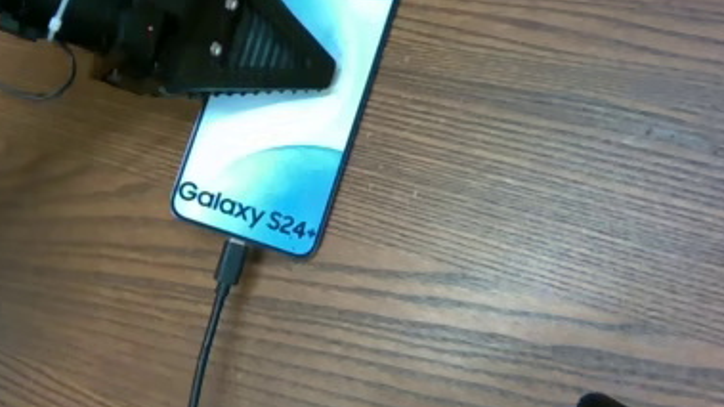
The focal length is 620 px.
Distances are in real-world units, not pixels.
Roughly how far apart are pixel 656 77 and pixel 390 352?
17.0 centimetres

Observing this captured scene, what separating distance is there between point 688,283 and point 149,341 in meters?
0.254

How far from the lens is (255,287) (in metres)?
0.315

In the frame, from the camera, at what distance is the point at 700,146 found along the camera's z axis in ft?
0.928

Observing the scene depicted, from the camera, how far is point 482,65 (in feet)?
1.017

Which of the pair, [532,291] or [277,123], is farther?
[277,123]

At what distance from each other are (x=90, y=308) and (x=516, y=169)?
239mm

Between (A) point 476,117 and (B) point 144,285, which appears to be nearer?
(A) point 476,117

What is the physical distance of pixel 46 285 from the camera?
13.57 inches

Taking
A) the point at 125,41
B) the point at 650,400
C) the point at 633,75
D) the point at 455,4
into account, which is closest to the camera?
the point at 125,41

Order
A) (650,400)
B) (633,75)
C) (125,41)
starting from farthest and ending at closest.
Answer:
(633,75) → (650,400) → (125,41)

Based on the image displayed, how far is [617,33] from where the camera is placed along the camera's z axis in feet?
0.980

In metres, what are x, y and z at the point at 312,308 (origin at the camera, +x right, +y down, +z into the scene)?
(-0.025, 0.052, 0.306)

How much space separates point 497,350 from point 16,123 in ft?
1.039

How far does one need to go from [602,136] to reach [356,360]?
150 millimetres

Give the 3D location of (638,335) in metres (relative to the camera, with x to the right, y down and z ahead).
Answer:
(0.112, 0.054, 0.274)

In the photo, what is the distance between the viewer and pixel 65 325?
33.7cm

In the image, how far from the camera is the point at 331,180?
1.009 ft

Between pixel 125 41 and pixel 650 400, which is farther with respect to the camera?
pixel 650 400

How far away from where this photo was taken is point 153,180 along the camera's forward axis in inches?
13.40

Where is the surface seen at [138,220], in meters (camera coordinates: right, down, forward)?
(-0.127, 0.010, 0.338)

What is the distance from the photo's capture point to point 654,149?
286mm

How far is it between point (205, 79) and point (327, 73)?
0.064 meters
